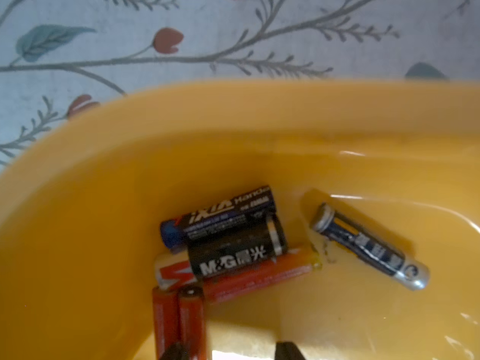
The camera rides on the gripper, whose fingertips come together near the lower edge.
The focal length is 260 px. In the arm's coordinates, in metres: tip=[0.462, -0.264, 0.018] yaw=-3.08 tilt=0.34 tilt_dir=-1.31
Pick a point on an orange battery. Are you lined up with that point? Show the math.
Orange battery: pixel (193, 336)
Where the gripper would land: (240, 352)
Gap right in the picture ≈ -0.016 m
Gap up in the picture ≈ 0.009 m
Picture right, in the arm's axes = (cos(yaw), sin(yaw)) = (cos(-3.08), sin(-3.08)) = (-0.998, -0.062)
Picture up, in the arm's axes = (-sin(yaw), cos(yaw)) = (0.062, -0.998)
Move = gap right · picture right + gap up · picture up = -0.016 · (-0.998, -0.062) + 0.009 · (0.062, -0.998) = (0.017, -0.008) m
Goal = tip + move = (0.462, -0.264) + (0.017, -0.008) = (0.479, -0.272) m
Distance to move = √(0.017² + (-0.008)²) = 0.019 m
Lined up (within 0.02 m)? 0.019 < 0.02, so yes
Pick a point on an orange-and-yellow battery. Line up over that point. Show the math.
Orange-and-yellow battery: pixel (165, 305)
Where the gripper would land: (240, 352)
Gap right in the picture ≈ -0.027 m
Gap up in the picture ≈ 0.020 m
Picture right, in the arm's axes = (cos(yaw), sin(yaw)) = (cos(-3.08), sin(-3.08)) = (-0.998, -0.062)
Picture up, in the arm's axes = (-sin(yaw), cos(yaw)) = (0.062, -0.998)
Move = gap right · picture right + gap up · picture up = -0.027 · (-0.998, -0.062) + 0.020 · (0.062, -0.998) = (0.028, -0.018) m
Goal = tip + move = (0.462, -0.264) + (0.028, -0.018) = (0.490, -0.282) m
Distance to move = √(0.028² + (-0.018)²) = 0.033 m
Lined up before the move (within 0.02 m)? 0.033 ≥ 0.02, so no
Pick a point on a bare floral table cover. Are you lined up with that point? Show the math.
Bare floral table cover: pixel (8, 58)
Where the gripper would land: (240, 352)
Gap right in the picture ≈ -0.088 m
Gap up in the picture ≈ 0.105 m
Picture right, in the arm's axes = (cos(yaw), sin(yaw)) = (cos(-3.08), sin(-3.08)) = (-0.998, -0.062)
Picture up, in the arm's axes = (-sin(yaw), cos(yaw)) = (0.062, -0.998)
Move = gap right · picture right + gap up · picture up = -0.088 · (-0.998, -0.062) + 0.105 · (0.062, -0.998) = (0.094, -0.099) m
Goal = tip + move = (0.462, -0.264) + (0.094, -0.099) = (0.556, -0.363) m
Distance to move = √(0.094² + (-0.099)²) = 0.137 m
Lined up (within 0.02 m)? 0.137 ≥ 0.02, so no
